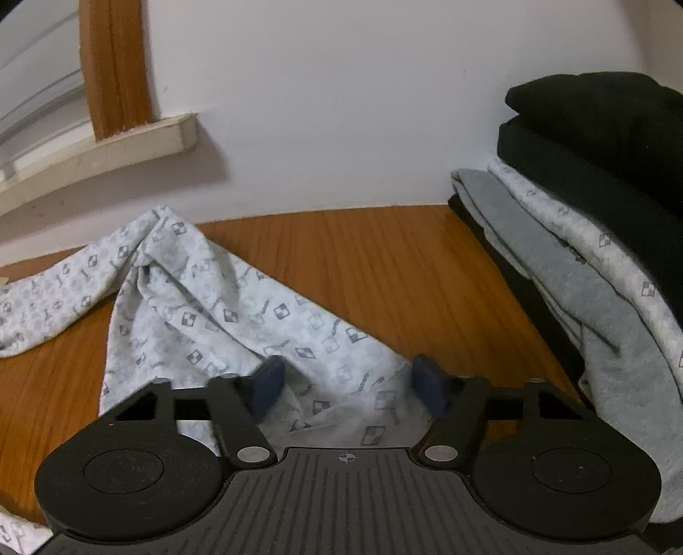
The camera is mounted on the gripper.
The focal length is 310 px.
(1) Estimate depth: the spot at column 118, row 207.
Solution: 27.7cm
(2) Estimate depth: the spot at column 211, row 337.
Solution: 17.8cm
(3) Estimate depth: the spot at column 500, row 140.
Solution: 28.1cm
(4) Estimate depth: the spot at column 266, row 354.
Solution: 16.8cm
